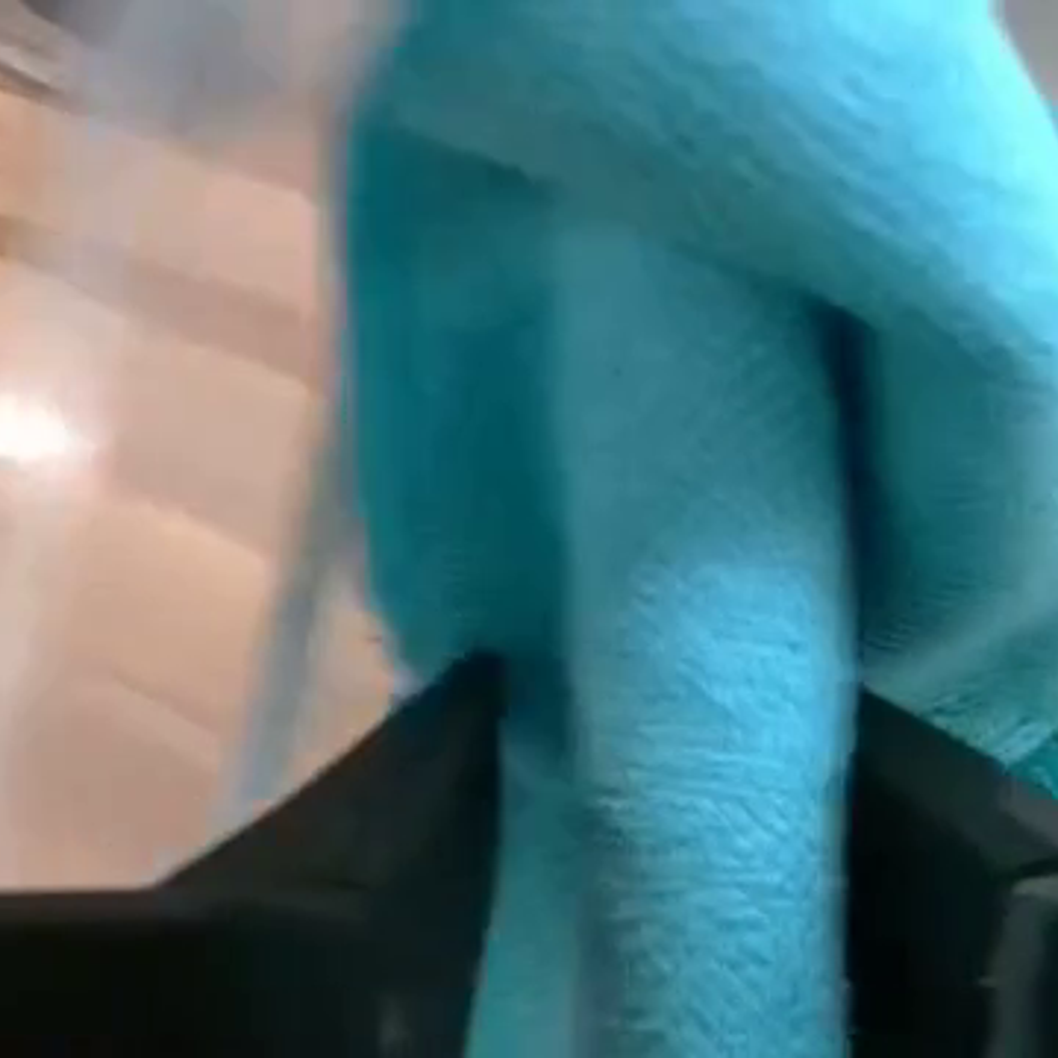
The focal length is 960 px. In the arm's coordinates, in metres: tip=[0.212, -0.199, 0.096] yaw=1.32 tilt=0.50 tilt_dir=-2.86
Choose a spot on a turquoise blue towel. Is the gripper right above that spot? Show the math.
Turquoise blue towel: pixel (774, 530)
Spot straight below the gripper: (642, 694)
Error right in the image: about 0.015 m
Error up in the image: about 0.016 m
Image right, in the arm's axes = (cos(yaw), sin(yaw)) = (cos(1.32), sin(1.32)) = (0.248, 0.969)
Image up, in the arm's axes = (-sin(yaw), cos(yaw)) = (-0.969, 0.248)
Move = error right * image right + error up * image up = 0.015 * (0.248, 0.969) + 0.016 * (-0.969, 0.248) = (-0.012, 0.019) m
New position = tip + move = (0.212, -0.199) + (-0.012, 0.019) = (0.200, -0.180) m
Length of the move = sqrt((-0.012)^2 + 0.019^2) = 0.022 m
Lined up (within 0.02 m)? 0.022 >= 0.02, so no
